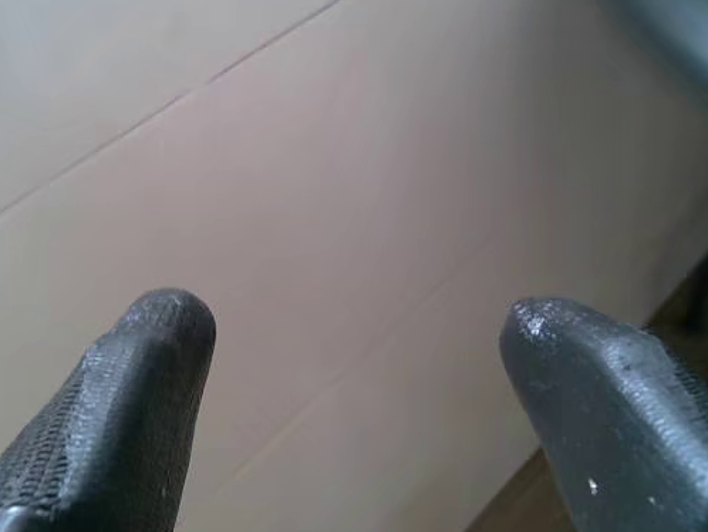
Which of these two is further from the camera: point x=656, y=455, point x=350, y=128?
point x=350, y=128
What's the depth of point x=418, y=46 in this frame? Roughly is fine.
355 mm
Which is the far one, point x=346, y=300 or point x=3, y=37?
point x=346, y=300
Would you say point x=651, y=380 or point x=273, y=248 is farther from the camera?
point x=273, y=248
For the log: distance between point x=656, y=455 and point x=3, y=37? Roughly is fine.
241 mm
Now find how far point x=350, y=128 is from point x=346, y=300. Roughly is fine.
128 mm
